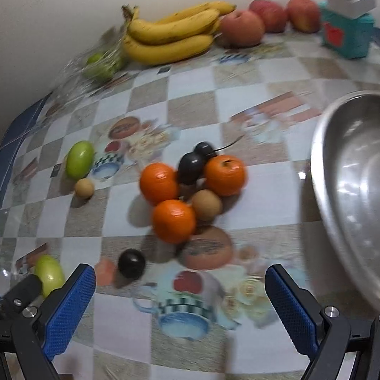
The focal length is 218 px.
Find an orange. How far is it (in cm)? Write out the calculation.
Position in the image: (176, 193)
Edges: (140, 189), (176, 176)
Size in the image = √((176 − 140)² + (189 − 176)²) = 38 px
Actual size ≈ 3.4 cm
Distance = focal length × actual size ÷ size in the image = 218 × 3.4 ÷ 38 = 19.5 cm
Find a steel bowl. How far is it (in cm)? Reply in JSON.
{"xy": [339, 175], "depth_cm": 15.8}
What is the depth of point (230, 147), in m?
0.212
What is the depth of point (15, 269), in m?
0.262
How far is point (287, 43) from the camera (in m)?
0.251
